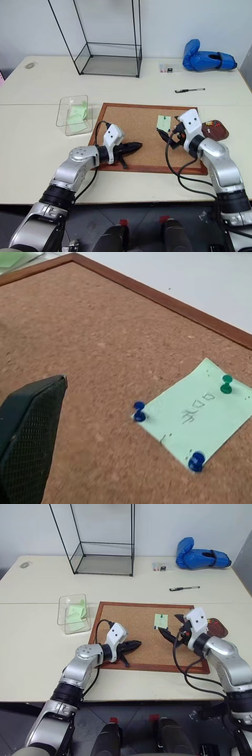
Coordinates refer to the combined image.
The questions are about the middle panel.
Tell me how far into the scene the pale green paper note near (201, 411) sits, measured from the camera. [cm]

About 18.6 centimetres

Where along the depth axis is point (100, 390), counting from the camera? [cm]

About 19.7 centimetres

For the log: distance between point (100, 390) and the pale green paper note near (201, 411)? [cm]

About 6.8 centimetres

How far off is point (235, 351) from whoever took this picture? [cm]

About 23.1 centimetres

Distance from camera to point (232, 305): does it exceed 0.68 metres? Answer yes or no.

No

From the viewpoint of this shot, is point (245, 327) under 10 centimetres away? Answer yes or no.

No

